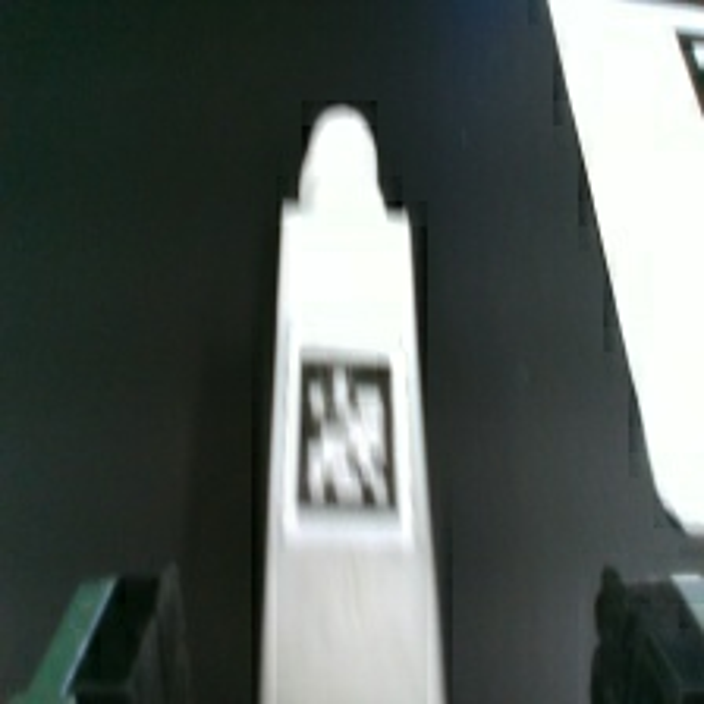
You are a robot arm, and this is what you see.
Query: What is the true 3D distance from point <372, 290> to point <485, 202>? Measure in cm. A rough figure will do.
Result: It comes to 7 cm.
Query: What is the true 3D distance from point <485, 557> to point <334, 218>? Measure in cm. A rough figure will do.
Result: It comes to 6 cm.
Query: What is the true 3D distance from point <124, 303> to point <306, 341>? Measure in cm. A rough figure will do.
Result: It comes to 7 cm.
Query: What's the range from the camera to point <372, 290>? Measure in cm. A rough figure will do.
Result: It's roughly 11 cm from the lens.
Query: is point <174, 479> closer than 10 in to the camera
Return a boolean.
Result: True
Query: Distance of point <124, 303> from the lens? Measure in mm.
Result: Around 141 mm.
